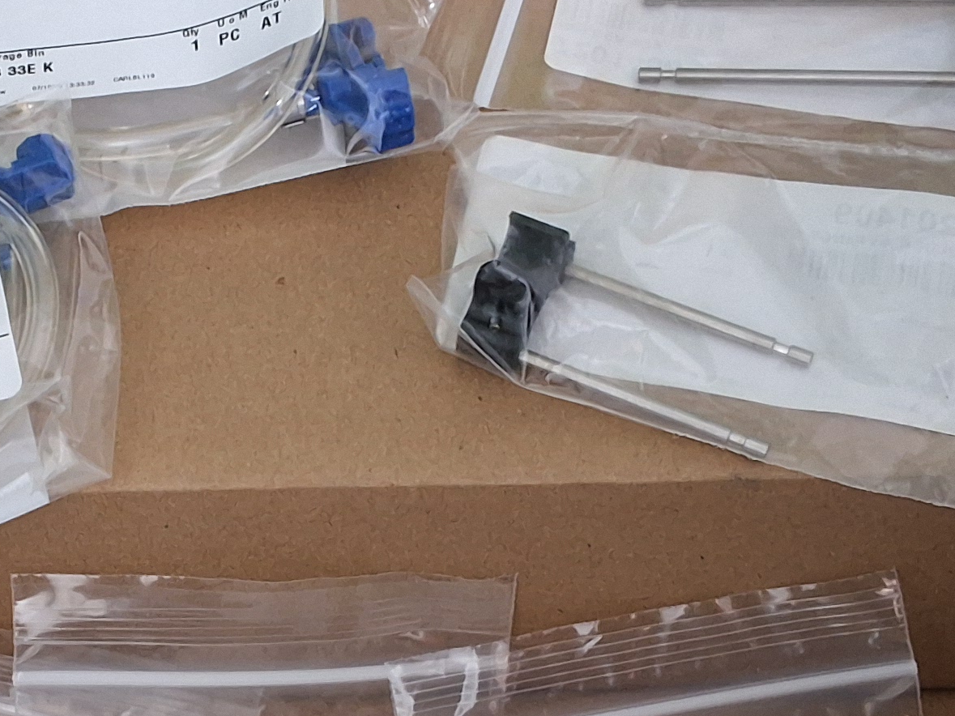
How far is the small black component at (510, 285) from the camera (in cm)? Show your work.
Endpoints: (545, 221), (483, 357)
Physical span ≈ 2.7 cm
Apparent span = √((545 − 483)² + (357 − 221)²) = 149 px
Focal length ≈ 2140 px
Depth = focal length × physical span / apparent span = 2140 × 2.7 / 149 = 38.8 cm
